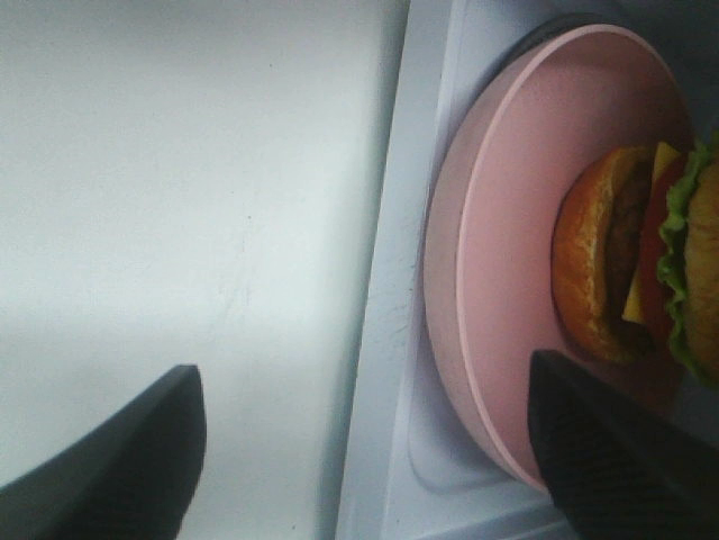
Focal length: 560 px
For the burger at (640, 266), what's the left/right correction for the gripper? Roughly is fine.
Right by 120 mm
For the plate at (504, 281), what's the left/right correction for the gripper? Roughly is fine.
Right by 69 mm
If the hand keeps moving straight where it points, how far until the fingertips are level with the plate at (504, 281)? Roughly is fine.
133 mm
